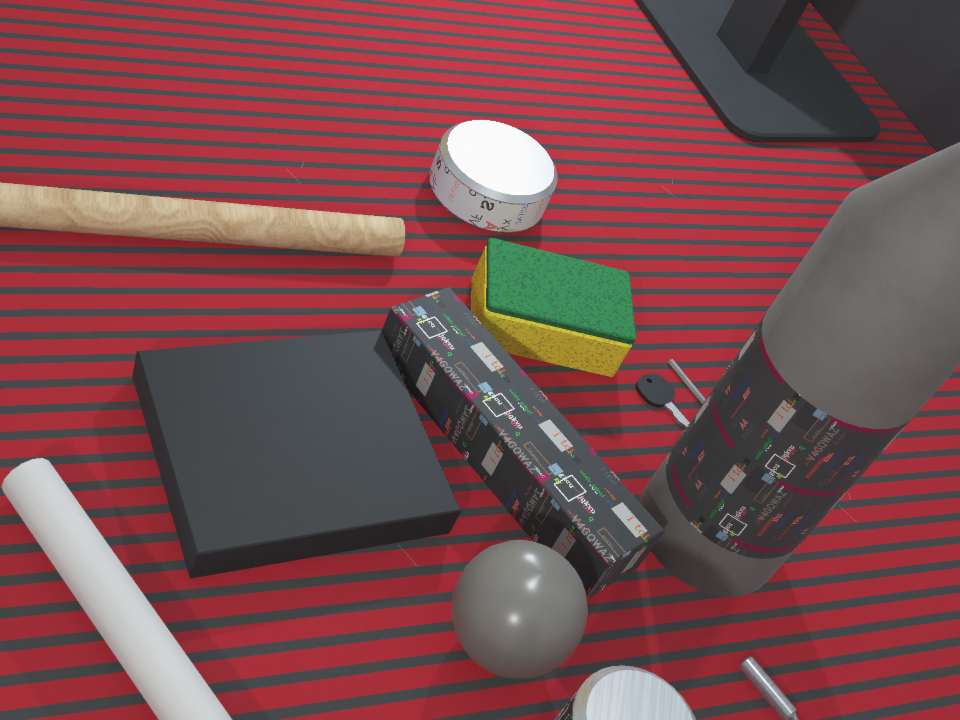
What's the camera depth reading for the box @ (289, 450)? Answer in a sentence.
Its depth is about 0.645 meters.
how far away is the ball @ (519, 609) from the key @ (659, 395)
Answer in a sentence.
They're about 0.250 meters apart.
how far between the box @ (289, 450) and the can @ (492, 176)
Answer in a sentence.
It comes to 0.275 meters.
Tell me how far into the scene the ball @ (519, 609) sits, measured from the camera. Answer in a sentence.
The camera is 0.579 meters from the ball @ (519, 609).
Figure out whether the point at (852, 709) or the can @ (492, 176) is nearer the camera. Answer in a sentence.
The point at (852, 709) is in front.
